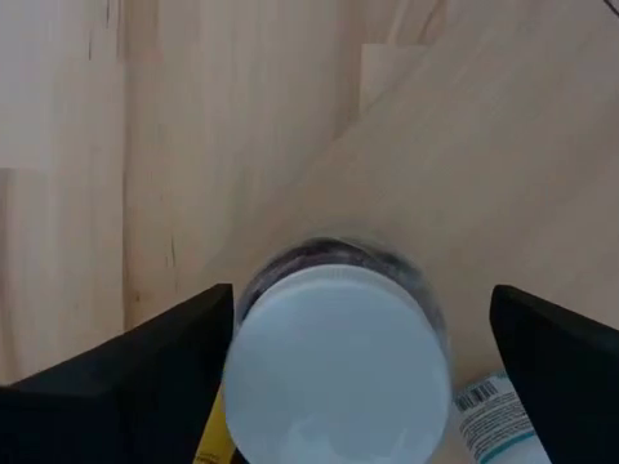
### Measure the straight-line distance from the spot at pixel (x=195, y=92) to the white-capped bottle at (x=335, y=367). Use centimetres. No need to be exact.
21 centimetres

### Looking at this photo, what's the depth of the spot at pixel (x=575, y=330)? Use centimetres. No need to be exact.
8 centimetres

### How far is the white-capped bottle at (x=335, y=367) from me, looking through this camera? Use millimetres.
85 millimetres

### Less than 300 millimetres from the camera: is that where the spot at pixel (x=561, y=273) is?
yes

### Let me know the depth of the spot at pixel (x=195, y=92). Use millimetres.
247 millimetres

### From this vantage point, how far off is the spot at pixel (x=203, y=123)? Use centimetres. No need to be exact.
25 centimetres

